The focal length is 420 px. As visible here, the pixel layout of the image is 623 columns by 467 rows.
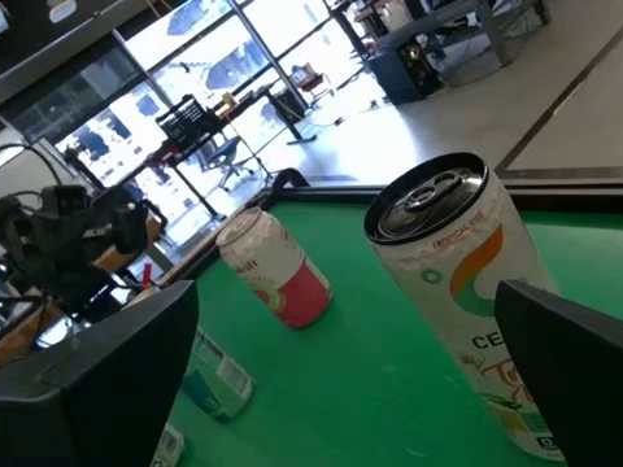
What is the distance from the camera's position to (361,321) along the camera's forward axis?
407mm

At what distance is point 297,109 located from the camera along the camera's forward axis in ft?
13.92

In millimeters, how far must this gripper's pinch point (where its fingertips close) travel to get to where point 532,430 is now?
161

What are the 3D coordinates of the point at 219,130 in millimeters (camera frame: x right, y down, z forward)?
(-833, -940, 3866)

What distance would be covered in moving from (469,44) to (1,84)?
3.89 meters

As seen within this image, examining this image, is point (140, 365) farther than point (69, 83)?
No

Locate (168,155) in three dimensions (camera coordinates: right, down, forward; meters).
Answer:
(-1.266, -0.694, 3.753)

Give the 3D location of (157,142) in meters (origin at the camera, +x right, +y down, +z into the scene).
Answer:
(-1.422, -0.847, 3.929)

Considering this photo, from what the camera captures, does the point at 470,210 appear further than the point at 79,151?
No

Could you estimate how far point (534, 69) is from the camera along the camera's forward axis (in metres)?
2.68

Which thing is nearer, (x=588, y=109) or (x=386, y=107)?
(x=588, y=109)

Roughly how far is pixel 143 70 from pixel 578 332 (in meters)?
4.37

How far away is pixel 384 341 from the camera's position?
1.203ft

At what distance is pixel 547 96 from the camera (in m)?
2.31

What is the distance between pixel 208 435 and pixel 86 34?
4.30m

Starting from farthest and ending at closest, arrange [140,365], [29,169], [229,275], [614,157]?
[29,169]
[614,157]
[229,275]
[140,365]

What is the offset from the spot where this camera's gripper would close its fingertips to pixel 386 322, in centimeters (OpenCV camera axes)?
(5.6, 6.2, 27.6)

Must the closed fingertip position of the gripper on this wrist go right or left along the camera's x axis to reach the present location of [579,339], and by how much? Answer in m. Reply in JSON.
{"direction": "right", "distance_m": 0.038}

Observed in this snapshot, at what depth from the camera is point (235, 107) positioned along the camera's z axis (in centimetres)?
398.3

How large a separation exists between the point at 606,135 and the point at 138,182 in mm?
3393

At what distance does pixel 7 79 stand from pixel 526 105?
402.9 centimetres

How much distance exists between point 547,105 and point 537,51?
2.970ft

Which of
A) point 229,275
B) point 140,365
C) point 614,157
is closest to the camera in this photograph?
point 140,365

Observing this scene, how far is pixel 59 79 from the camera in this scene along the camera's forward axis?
3.72 m

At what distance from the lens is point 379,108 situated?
3.83m

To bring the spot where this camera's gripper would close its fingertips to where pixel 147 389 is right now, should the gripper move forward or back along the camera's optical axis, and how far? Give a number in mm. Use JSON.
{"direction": "back", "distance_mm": 28}

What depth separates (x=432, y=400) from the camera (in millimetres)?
293
